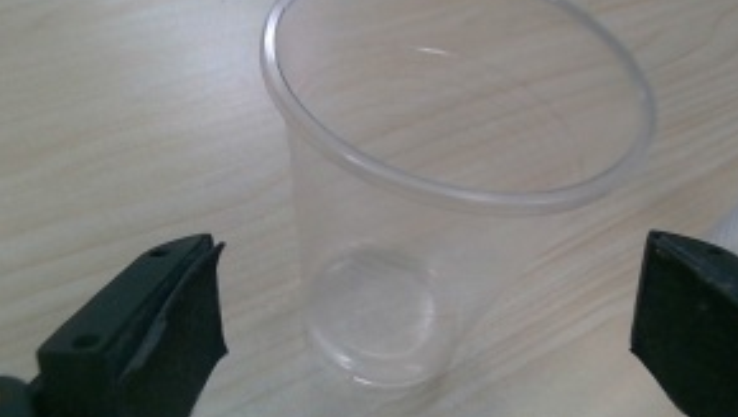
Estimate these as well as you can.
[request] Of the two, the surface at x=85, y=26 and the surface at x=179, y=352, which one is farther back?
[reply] The surface at x=85, y=26.
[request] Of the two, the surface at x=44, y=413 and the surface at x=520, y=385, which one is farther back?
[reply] The surface at x=520, y=385.
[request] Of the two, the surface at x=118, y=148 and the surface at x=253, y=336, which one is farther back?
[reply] The surface at x=118, y=148.
